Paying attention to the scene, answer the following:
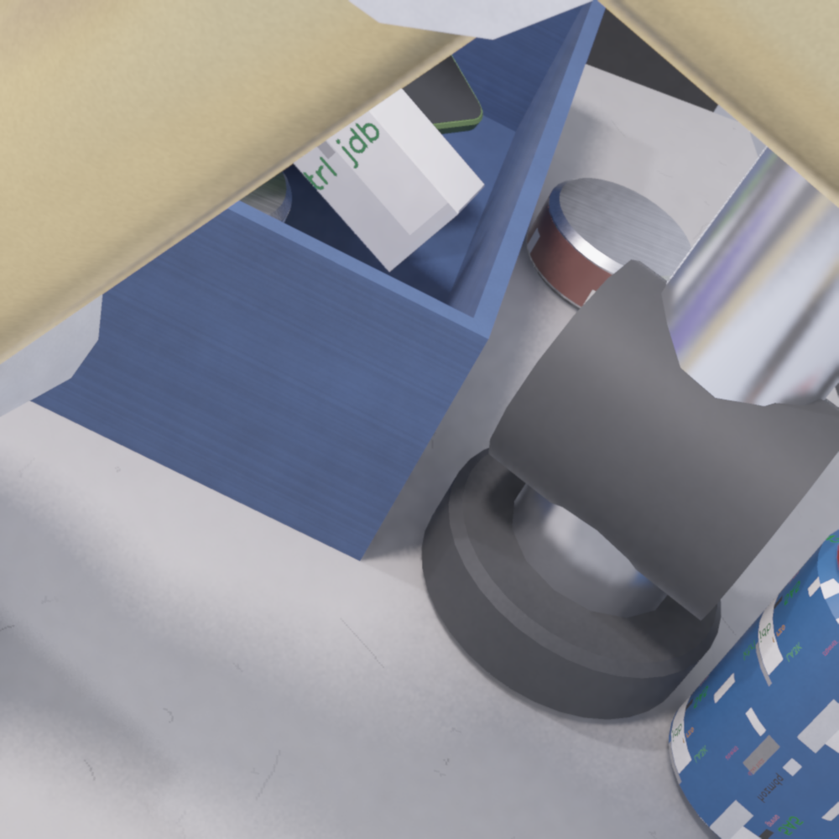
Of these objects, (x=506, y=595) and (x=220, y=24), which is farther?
(x=506, y=595)

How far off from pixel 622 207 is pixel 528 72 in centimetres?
11.2

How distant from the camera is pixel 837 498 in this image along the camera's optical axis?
750mm

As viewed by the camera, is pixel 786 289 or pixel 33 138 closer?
pixel 33 138

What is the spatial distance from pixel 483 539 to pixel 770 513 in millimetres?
115

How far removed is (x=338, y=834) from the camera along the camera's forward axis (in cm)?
49.7

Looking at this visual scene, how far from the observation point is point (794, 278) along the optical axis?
0.502 metres

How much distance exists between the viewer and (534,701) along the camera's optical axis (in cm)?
56.8

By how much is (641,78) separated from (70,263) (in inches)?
32.90

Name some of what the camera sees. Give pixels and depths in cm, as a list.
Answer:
- can (600, 237): 76.7 cm

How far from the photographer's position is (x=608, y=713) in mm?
573

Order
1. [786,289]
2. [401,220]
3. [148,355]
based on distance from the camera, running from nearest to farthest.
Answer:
[786,289] < [148,355] < [401,220]

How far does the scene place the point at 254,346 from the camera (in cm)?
53.9

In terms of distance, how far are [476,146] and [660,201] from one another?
0.123 metres

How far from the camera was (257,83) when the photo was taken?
26.5cm

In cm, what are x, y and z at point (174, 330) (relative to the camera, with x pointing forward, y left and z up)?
(54.3, 8.7, 3.2)

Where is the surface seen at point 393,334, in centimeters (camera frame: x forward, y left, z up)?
(52.3, 0.9, 2.9)

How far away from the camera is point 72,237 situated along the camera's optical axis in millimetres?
307
